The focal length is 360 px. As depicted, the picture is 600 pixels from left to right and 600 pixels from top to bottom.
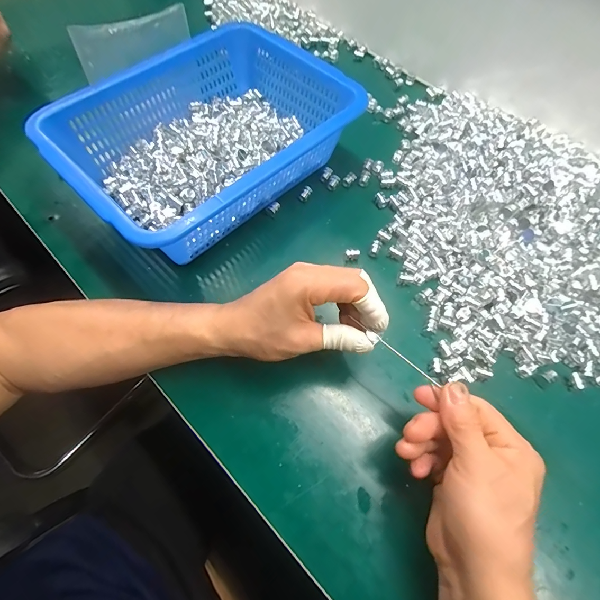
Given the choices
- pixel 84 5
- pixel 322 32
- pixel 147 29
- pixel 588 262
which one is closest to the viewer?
pixel 588 262

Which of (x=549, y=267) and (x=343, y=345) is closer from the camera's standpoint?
(x=343, y=345)

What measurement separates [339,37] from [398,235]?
0.421 m

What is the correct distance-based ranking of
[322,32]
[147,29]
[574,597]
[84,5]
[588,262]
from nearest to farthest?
[574,597] → [588,262] → [147,29] → [322,32] → [84,5]

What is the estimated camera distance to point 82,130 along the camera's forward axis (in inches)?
15.51

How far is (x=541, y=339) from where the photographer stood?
1.136 ft

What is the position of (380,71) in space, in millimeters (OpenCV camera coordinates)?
(130, -369, 575)

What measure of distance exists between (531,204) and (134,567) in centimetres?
61.2

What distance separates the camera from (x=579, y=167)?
0.393 metres

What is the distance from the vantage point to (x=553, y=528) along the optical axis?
0.291 m

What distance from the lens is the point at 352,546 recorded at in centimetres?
28.0

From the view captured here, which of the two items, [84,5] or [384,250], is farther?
[84,5]

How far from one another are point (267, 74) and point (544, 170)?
36.6cm

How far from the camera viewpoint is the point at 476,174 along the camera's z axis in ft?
1.381

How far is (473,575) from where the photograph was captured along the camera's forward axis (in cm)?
20.9

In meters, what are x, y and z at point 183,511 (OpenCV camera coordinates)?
(-0.156, 0.283, 0.476)

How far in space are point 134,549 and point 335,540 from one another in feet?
0.985

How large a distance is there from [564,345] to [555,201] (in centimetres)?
14.7

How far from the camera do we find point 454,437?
244mm

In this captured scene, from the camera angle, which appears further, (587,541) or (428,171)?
(428,171)

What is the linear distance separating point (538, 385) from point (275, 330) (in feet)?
0.860

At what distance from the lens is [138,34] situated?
38.6cm

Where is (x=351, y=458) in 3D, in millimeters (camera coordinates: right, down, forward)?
(45, 138, 310)
